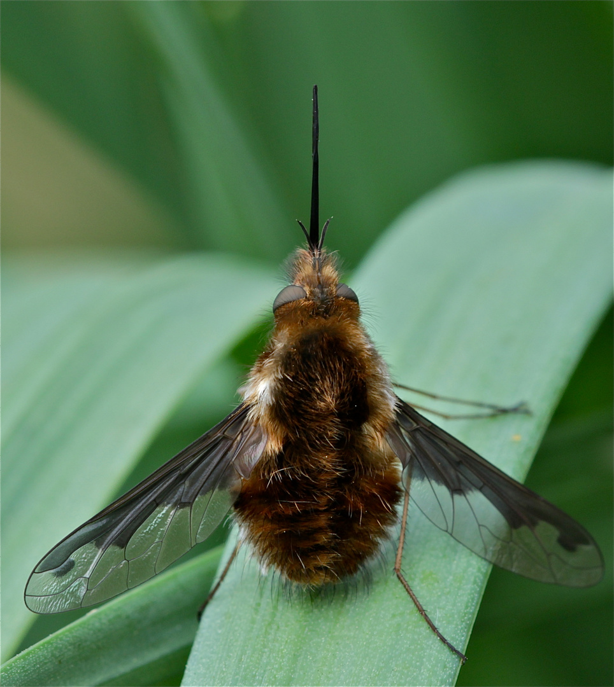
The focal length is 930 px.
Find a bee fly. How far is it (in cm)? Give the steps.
Position in the image: (314, 470)
Edge pixels: (37, 565), (582, 527)
Size in the image = sqrt((582 - 37)**2 + (565 - 527)**2) = 546 px
Real size ~ 1.9 cm
Depth = focal length * real size / size in the image = 930 * 1.9 / 546 = 3.2 cm
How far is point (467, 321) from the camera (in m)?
0.038
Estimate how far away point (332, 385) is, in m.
0.031
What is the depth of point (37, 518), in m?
0.034
